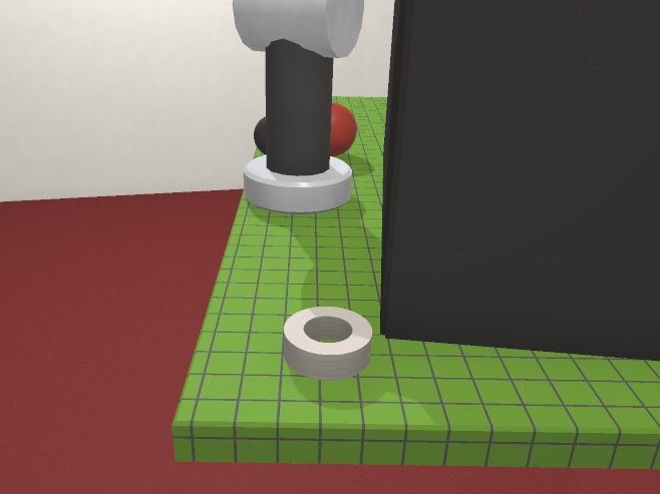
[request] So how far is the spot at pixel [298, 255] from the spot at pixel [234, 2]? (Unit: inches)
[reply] around 9.9 inches
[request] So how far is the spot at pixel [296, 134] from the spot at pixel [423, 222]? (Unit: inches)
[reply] around 10.5 inches
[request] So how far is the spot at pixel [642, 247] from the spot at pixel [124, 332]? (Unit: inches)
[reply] around 75.6 inches
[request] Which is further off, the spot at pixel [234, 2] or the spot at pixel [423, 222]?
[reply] the spot at pixel [234, 2]
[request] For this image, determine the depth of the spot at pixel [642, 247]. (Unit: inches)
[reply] around 14.6 inches
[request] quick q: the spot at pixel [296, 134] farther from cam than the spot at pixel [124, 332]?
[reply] no
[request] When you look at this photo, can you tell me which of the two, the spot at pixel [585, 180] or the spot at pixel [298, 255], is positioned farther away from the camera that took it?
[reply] the spot at pixel [298, 255]
